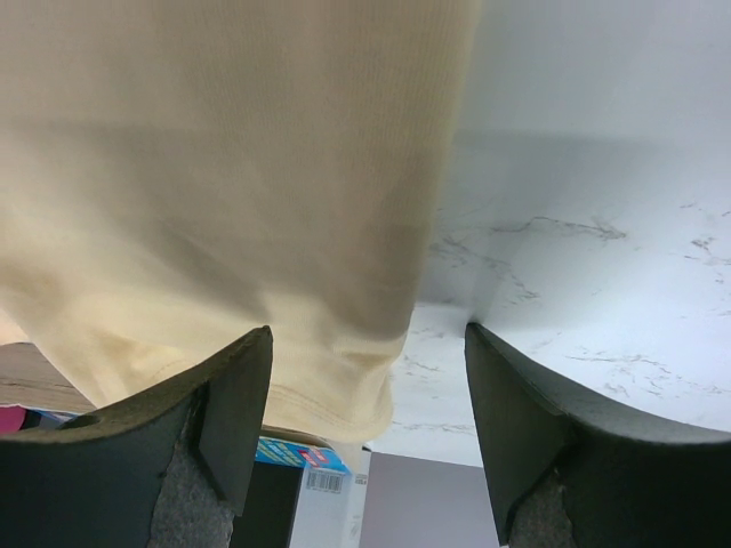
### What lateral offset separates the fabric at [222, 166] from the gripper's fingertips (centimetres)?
Around 3.2 cm to the left.

